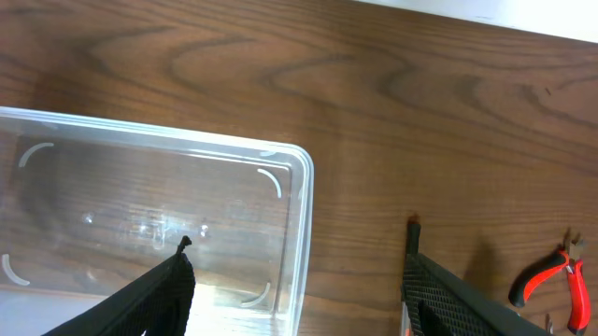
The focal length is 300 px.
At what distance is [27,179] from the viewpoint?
1.032 ft

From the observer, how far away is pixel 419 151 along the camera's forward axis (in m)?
0.34

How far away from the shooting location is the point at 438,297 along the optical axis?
2.88 inches

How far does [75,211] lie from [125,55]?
0.574 ft

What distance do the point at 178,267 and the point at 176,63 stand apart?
0.30 meters

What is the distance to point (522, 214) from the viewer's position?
34.1 centimetres

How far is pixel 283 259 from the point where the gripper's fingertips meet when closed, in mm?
238

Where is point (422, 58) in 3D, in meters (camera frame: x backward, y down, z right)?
(-0.345, -0.124, 0.145)

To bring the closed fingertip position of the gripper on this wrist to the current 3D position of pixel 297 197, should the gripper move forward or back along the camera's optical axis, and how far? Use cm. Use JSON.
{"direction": "forward", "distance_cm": 23.4}

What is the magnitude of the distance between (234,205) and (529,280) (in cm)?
33.0

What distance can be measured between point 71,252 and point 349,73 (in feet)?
1.16

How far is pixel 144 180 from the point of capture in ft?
1.05

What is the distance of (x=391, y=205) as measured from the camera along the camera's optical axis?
334mm

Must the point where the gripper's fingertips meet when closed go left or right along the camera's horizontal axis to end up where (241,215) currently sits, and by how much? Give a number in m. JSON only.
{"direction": "left", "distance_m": 0.058}

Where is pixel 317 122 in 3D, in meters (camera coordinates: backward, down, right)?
(-0.334, -0.048, 0.023)

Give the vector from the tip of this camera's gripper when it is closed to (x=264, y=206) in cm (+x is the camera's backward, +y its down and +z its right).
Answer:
(-23.1, 0.8, -3.3)

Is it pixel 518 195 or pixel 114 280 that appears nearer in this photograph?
pixel 114 280

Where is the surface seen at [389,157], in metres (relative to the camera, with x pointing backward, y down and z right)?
(-0.336, -0.010, 0.103)

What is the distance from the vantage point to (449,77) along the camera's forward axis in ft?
1.13

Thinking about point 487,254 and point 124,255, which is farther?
point 487,254

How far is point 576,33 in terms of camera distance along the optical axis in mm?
346

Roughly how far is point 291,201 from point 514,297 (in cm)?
26.6

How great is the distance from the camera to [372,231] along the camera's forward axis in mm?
331

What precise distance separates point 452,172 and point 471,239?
0.08 m

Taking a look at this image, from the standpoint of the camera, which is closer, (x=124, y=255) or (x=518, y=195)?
(x=124, y=255)
